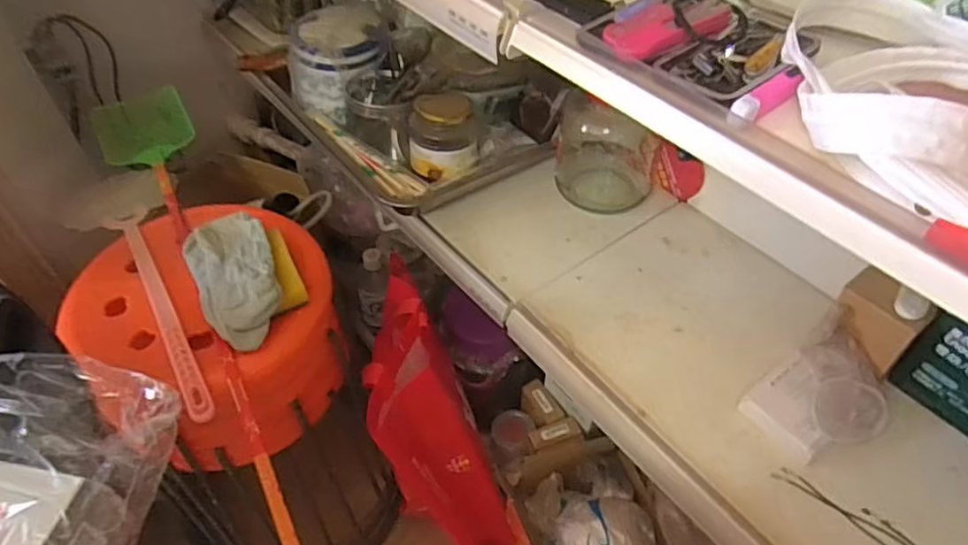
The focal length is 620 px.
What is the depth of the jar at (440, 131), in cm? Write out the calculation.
Opposite edges: (444, 92), (443, 180)
Physical span ≈ 10.9 cm
Span in pixels = √((444 − 443)² + (180 − 92)²) = 88 px
Distance from the camera = focal length × physical span / span in pixels = 620 × 10.9 / 88 = 76.8 cm
